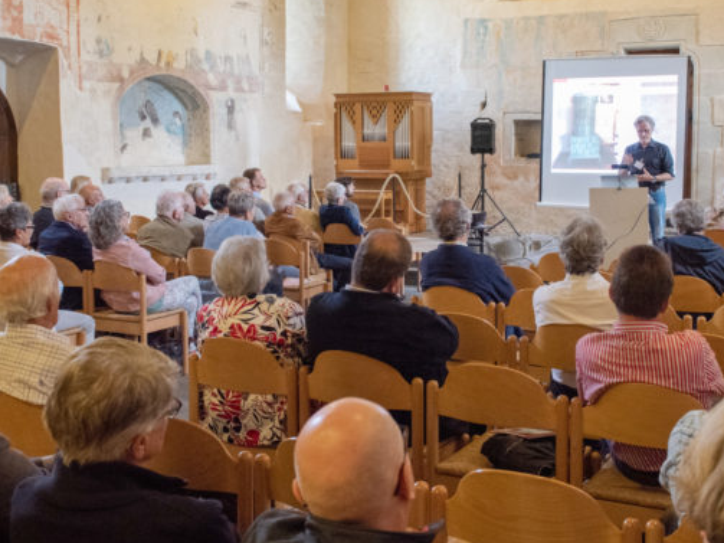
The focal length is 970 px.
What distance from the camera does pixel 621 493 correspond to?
302 cm

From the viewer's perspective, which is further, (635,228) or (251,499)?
(635,228)

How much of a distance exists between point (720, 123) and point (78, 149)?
8463 millimetres

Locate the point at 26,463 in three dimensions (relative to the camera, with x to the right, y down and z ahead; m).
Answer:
(-0.73, 0.41, 2.17)

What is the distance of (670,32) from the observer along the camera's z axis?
13257 mm

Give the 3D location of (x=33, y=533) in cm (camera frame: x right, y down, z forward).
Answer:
(-62, 49, 190)

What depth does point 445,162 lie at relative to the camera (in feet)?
49.8

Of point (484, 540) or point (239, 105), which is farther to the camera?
point (239, 105)

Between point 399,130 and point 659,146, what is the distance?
504 centimetres

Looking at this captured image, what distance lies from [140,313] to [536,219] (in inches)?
369

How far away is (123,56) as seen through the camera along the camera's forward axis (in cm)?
1183

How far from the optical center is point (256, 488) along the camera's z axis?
2.47m

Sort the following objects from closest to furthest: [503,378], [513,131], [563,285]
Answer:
1. [503,378]
2. [563,285]
3. [513,131]

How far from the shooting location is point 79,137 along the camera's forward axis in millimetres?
11371

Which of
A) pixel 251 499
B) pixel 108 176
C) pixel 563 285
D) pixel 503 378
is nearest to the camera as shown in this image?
pixel 251 499

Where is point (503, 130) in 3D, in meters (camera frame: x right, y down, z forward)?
(2.16, -2.16, 14.58)

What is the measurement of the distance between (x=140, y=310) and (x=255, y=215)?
2.35m

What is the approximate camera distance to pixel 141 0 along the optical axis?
12.0 metres

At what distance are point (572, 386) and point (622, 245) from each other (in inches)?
201

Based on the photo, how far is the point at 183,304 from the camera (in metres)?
6.51

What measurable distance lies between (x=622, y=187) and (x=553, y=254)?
7.51ft

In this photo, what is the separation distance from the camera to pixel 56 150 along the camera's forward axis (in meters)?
11.2

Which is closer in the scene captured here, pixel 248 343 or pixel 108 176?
pixel 248 343
